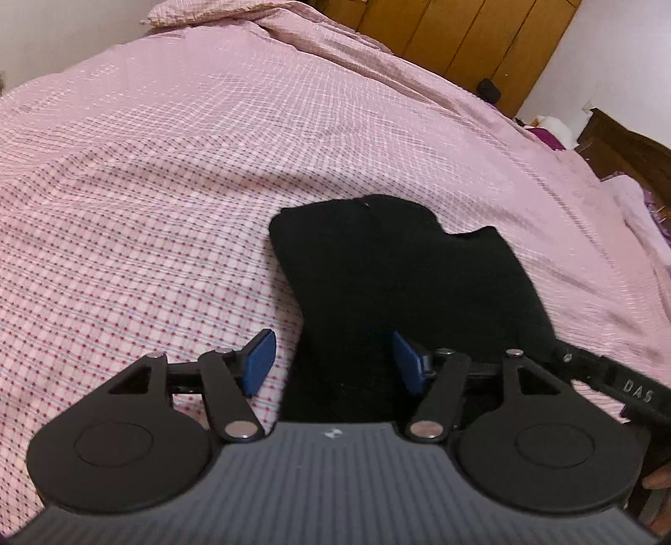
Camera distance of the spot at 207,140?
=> Approx. 260 mm
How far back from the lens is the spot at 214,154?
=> Approx. 243 mm
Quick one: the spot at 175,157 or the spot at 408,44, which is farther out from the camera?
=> The spot at 408,44
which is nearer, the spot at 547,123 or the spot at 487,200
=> The spot at 487,200
